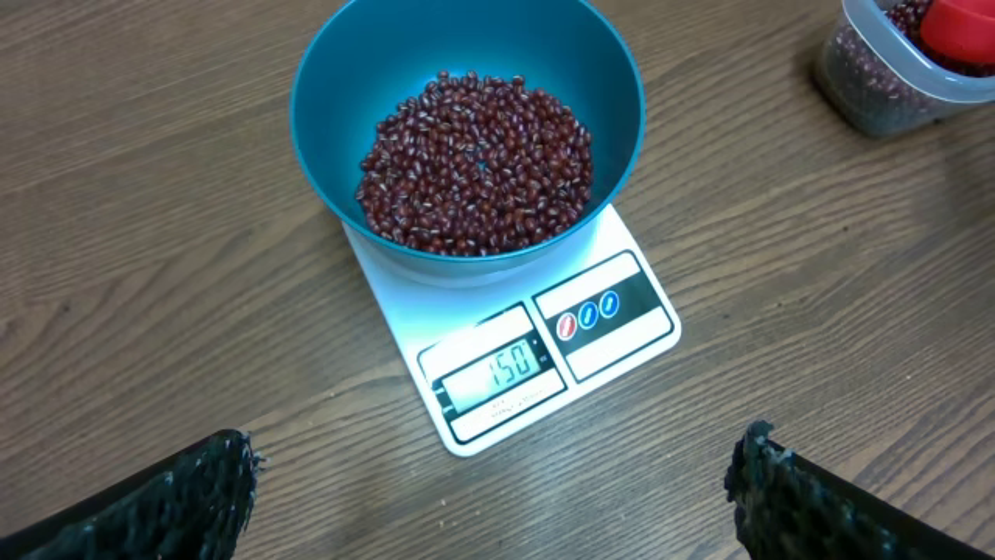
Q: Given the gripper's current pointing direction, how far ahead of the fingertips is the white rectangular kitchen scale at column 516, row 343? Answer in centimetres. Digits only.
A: 17.3
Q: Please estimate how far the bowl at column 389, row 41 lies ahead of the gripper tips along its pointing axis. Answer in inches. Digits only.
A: 9.5
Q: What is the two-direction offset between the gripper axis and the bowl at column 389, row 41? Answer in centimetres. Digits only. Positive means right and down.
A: (-6.2, -6.9)
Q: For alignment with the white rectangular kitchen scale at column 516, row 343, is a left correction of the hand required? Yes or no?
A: No.
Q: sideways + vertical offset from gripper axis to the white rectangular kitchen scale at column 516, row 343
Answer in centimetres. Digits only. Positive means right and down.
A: (1.1, 8.6)
